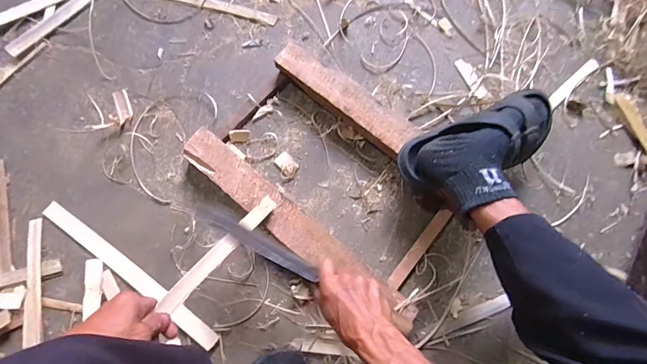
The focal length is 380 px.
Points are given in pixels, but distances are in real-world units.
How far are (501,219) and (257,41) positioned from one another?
521mm

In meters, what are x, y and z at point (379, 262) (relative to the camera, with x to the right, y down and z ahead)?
(0.088, 0.126, 0.590)

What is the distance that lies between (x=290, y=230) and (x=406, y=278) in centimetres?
19.2

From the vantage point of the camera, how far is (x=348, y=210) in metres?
0.61

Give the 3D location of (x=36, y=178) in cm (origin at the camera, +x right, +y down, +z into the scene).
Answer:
(-48.4, -0.6, 63.3)

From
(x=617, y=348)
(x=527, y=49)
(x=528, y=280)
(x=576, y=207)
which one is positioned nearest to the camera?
(x=617, y=348)

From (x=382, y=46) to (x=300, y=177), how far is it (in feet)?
0.95

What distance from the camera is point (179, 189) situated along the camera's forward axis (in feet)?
2.04

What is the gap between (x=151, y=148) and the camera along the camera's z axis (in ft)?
2.11

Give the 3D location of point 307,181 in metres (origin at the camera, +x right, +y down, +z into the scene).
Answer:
(-0.026, -0.001, 0.624)

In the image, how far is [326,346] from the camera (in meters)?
0.55

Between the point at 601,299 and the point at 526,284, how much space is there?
66 millimetres

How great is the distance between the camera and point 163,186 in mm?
625

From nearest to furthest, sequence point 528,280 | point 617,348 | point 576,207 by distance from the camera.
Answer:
point 617,348, point 528,280, point 576,207

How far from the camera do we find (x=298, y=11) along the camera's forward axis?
716 millimetres

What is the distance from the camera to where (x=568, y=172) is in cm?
62.4

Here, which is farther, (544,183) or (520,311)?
(544,183)

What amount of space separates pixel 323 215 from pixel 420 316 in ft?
0.70

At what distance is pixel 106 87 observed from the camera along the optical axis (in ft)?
2.22

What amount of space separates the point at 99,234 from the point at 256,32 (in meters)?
0.44

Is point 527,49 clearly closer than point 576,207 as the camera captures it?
No

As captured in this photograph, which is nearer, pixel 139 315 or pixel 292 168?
pixel 139 315

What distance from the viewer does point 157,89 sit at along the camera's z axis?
0.67 m
